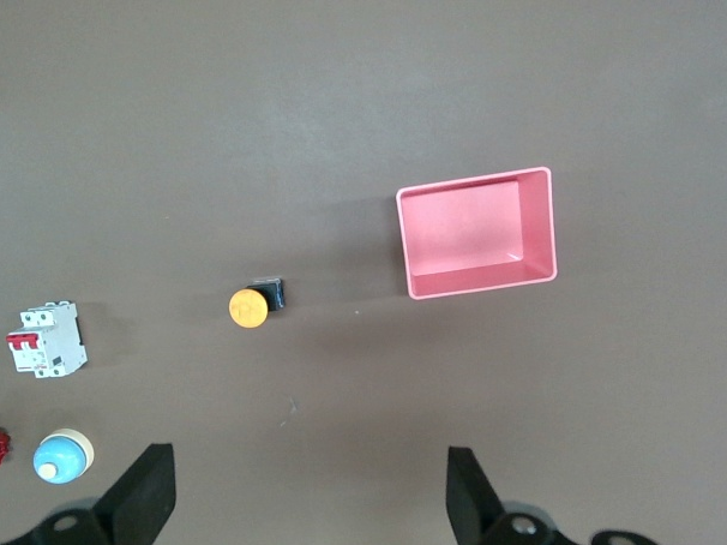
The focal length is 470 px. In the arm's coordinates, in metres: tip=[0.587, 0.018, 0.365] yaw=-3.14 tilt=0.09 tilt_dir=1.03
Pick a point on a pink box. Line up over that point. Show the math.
Pink box: pixel (478, 233)
Where the gripper would land: (348, 280)
Offset right in the picture ≈ 0.144 m
Offset up in the picture ≈ 0.053 m
Picture right, in the arm's axes = (cos(yaw), sin(yaw)) = (cos(-3.14), sin(-3.14)) = (-1.000, -0.002)
Picture up, in the arm's axes = (-sin(yaw), cos(yaw)) = (0.002, -1.000)
Move = offset right × picture right + offset up × picture up = 0.144 × (-1.000, -0.002) + 0.053 × (0.002, -1.000) = (-0.144, -0.053) m
Goal = tip + move = (0.587, 0.018) + (-0.144, -0.053) = (0.443, -0.035) m
Distance to move = √((-0.144)² + (-0.053)²) = 0.153 m
Lined up already (within 0.02 m)? 0.153 ≥ 0.02, so no
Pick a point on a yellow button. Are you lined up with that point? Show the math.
Yellow button: pixel (248, 306)
Where the gripper would land: (348, 280)
Offset right in the picture ≈ -0.094 m
Offset up in the picture ≈ -0.011 m
Picture right, in the arm's axes = (cos(yaw), sin(yaw)) = (cos(-3.14), sin(-3.14)) = (-1.000, -0.002)
Picture up, in the arm's axes = (-sin(yaw), cos(yaw)) = (0.002, -1.000)
Move = offset right × picture right + offset up × picture up = -0.094 × (-1.000, -0.002) + (-0.011) × (0.002, -1.000) = (0.094, 0.011) m
Goal = tip + move = (0.587, 0.018) + (0.094, 0.011) = (0.681, 0.029) m
Distance to move = √(0.094² + 0.011²) = 0.095 m
Lined up (within 0.02 m)? 0.095 ≥ 0.02, so no
